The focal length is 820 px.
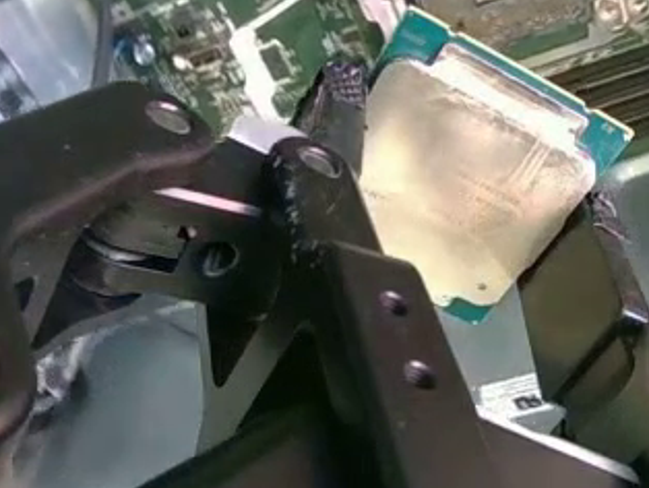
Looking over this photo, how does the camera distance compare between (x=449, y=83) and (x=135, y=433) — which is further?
(x=135, y=433)

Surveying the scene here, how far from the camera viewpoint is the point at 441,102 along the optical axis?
134mm

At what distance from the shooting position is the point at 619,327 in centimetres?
12.0

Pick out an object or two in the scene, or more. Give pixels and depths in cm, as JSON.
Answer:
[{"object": "cpu", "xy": [472, 176], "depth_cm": 14.1}]

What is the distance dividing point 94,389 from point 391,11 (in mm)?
205

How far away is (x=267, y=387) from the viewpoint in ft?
0.311

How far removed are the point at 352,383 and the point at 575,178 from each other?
7.8cm

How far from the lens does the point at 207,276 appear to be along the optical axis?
108mm

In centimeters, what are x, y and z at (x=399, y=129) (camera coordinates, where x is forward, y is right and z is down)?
(13.7, 1.3, -1.9)

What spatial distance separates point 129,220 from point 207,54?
0.224 meters

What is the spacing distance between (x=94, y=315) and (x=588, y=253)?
0.081 metres

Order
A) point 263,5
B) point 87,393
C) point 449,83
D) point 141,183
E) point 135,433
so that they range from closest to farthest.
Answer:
1. point 141,183
2. point 449,83
3. point 263,5
4. point 135,433
5. point 87,393

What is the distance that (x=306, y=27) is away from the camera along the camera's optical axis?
307 mm

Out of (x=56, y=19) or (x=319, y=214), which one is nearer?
(x=319, y=214)

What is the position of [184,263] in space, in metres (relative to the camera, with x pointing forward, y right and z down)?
(0.106, -0.017, 0.002)

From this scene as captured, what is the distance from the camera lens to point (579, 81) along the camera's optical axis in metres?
0.305

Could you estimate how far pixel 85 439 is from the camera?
340 mm

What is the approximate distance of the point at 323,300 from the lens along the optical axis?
0.284ft
